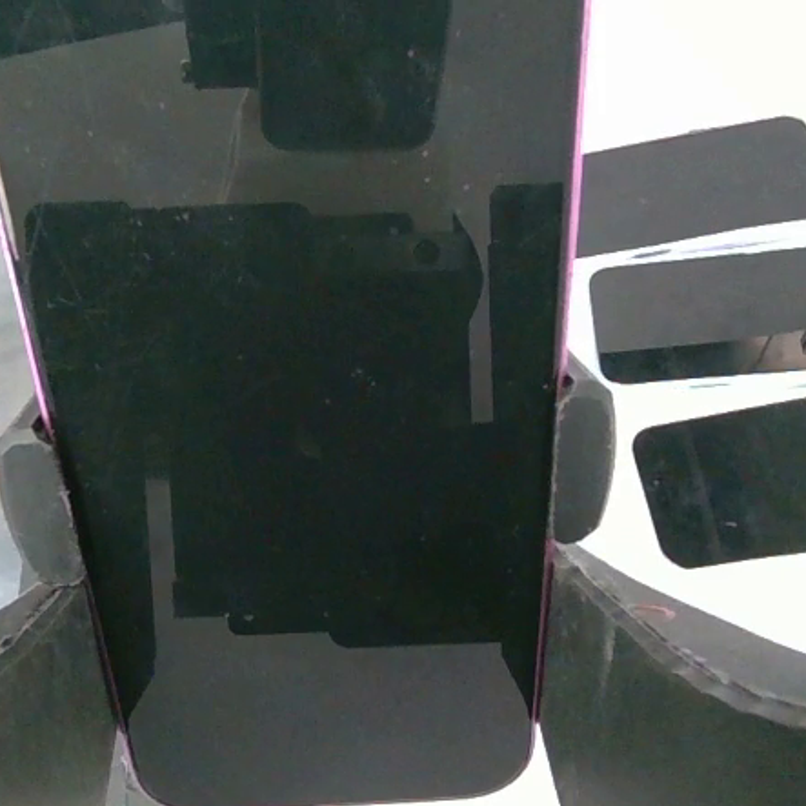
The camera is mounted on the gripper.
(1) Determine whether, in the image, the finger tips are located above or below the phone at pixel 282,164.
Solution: Below.
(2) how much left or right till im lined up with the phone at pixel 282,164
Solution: Left: 0.5 cm.
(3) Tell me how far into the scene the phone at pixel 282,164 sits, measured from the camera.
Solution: 9.5 cm.
